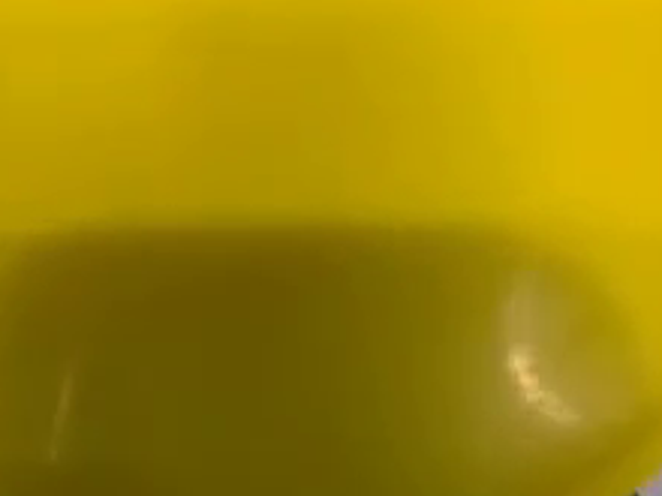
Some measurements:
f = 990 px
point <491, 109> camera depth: 3 in
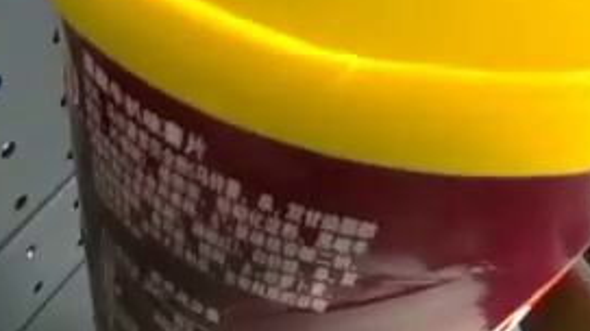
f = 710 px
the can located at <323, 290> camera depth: 3 in
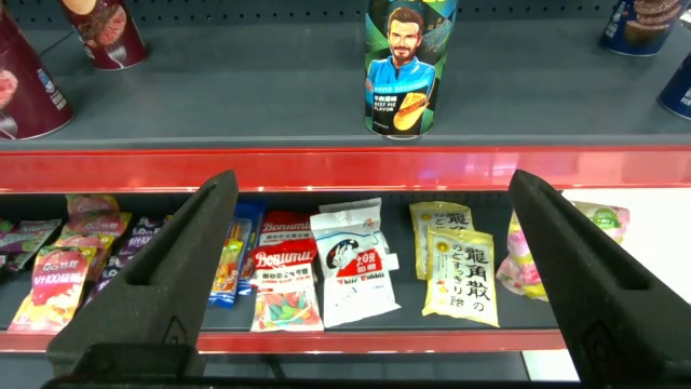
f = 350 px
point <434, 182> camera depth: 13 in
